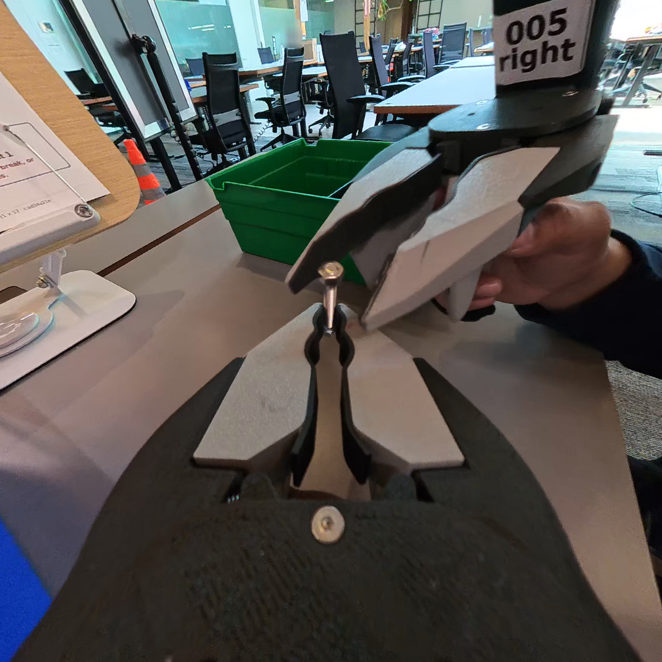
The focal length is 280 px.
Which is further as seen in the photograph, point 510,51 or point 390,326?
point 390,326

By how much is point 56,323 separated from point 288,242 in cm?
28.3

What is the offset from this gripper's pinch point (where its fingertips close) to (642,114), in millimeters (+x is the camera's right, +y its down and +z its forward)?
(4176, -2885, 3570)

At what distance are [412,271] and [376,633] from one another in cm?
8.2

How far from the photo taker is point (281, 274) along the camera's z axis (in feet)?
1.20

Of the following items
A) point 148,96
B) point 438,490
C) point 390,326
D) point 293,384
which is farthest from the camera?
point 148,96

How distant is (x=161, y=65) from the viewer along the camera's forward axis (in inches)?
25.66

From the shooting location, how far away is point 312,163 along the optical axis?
47.2cm

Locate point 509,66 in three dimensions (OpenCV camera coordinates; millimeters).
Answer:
(91, -135, 141)

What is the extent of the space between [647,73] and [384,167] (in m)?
7.12

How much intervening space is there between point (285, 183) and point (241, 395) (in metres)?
0.46

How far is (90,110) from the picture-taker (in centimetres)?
332.1

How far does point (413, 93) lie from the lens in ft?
5.50

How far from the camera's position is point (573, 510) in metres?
0.17

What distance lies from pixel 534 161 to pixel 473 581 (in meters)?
0.13

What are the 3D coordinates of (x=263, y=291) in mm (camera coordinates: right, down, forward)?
(-83, -49, 342)

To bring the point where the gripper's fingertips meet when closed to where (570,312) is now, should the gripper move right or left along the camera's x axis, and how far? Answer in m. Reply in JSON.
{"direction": "right", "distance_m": 0.182}

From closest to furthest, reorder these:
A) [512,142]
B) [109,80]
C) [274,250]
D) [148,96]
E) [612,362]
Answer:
[512,142] → [274,250] → [109,80] → [148,96] → [612,362]

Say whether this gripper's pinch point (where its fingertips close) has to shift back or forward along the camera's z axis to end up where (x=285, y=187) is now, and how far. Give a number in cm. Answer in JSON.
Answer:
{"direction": "forward", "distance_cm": 30.8}

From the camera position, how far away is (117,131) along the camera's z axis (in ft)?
14.44

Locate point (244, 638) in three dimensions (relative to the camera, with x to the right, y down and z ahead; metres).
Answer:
(-0.012, 0.042, 0.038)

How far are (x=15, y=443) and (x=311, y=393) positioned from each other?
0.960 feet

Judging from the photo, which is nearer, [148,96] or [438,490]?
[438,490]

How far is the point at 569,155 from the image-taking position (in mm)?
100

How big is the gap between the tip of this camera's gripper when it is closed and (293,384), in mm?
75

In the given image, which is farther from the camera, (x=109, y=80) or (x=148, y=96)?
(x=148, y=96)

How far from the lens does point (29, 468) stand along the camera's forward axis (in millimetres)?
207
